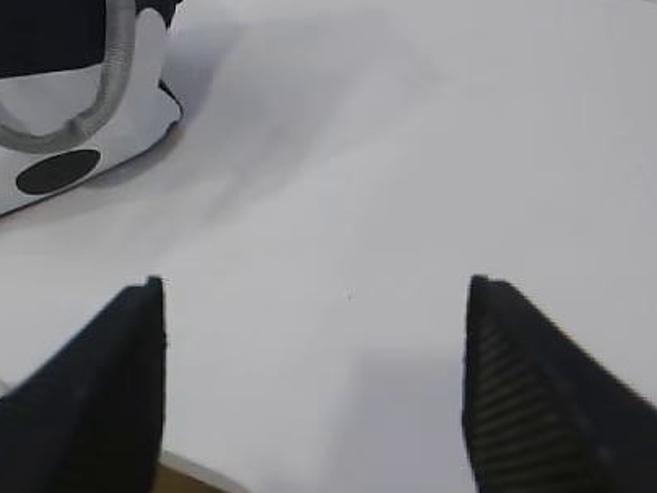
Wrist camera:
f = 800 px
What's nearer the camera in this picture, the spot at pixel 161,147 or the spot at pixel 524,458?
The spot at pixel 524,458.
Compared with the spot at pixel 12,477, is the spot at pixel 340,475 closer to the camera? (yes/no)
No.
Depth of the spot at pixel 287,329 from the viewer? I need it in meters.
Approximately 0.449m.
